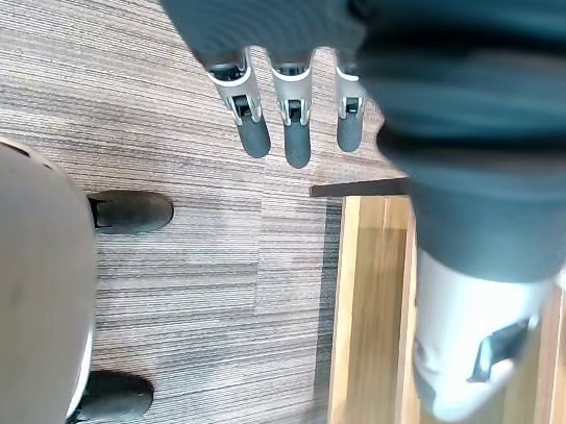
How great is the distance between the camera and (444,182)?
50mm

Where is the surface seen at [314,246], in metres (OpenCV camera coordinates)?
(0.066, 0.070, 0.647)

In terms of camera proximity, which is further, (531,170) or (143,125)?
(143,125)

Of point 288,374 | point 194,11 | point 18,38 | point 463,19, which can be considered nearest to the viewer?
point 463,19

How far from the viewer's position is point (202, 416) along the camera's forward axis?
58.3 centimetres

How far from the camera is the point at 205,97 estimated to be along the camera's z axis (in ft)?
1.789

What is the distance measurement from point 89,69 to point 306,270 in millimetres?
495

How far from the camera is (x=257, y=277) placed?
0.605m

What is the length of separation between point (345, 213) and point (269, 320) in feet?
0.850

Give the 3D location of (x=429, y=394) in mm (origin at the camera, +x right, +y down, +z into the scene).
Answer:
(35, 44, 73)

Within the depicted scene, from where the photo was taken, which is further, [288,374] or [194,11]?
[288,374]

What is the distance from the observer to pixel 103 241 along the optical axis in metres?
0.505

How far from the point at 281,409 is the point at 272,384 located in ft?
0.201

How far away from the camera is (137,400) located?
51.8 cm

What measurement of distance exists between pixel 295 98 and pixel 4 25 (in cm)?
52.3

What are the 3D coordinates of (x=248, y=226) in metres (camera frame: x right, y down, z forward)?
(-0.063, 0.026, 0.592)

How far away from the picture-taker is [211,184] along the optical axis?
0.560 metres

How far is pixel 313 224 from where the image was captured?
2.109ft

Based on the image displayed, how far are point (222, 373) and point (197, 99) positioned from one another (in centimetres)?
48.9

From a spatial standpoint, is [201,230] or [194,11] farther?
[201,230]

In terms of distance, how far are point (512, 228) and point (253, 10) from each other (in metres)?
0.063

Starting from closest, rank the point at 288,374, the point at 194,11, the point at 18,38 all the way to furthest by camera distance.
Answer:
the point at 194,11, the point at 18,38, the point at 288,374

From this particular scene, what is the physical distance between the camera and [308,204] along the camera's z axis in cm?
63.5
